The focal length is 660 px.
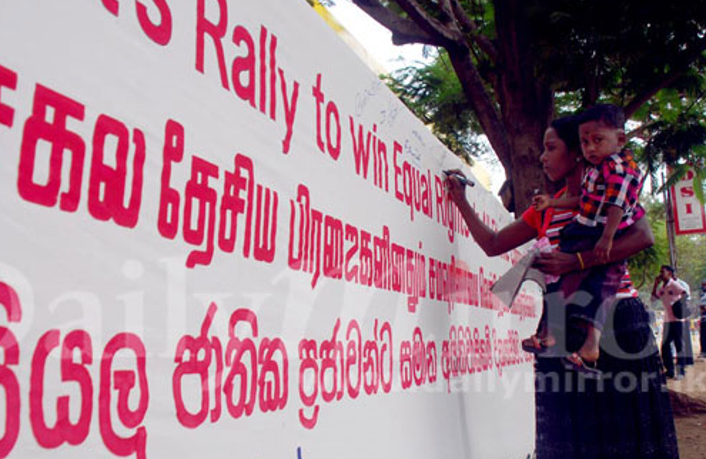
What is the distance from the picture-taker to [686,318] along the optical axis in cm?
1007

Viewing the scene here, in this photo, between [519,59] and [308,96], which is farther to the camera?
[519,59]

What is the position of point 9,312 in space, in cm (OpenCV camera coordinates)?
(-47, 11, 88)

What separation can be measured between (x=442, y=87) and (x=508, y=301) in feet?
21.7

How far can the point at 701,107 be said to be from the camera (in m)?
7.07

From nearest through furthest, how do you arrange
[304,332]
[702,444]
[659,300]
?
[304,332]
[702,444]
[659,300]

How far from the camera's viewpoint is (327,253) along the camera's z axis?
179 centimetres

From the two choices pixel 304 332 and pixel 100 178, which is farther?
pixel 304 332

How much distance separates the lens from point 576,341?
220 cm

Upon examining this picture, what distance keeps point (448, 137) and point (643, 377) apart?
8.01 metres

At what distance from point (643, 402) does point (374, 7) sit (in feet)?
14.4

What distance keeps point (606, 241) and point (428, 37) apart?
159 inches

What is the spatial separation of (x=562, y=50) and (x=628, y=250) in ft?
13.1

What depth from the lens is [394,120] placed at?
8.11 feet

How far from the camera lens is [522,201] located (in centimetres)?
590

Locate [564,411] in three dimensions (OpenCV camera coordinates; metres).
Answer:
(0.72, 0.62, 2.29)

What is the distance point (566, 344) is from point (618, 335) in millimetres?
188

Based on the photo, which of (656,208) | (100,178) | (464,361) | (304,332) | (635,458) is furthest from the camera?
(656,208)

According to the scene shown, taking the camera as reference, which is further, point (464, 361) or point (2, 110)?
point (464, 361)

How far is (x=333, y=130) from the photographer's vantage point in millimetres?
1945

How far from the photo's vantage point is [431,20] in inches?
220

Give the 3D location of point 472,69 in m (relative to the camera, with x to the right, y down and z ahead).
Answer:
(1.07, -1.43, 6.01)

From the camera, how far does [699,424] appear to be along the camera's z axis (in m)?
6.35
